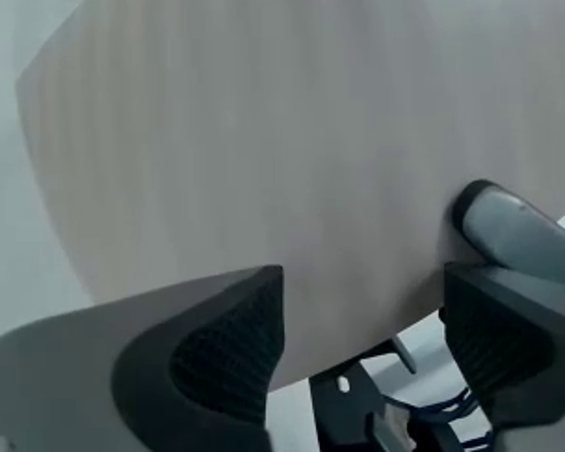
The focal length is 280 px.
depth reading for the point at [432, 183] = 9.2 cm
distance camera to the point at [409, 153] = 9.2 cm
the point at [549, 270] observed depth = 7.2 cm
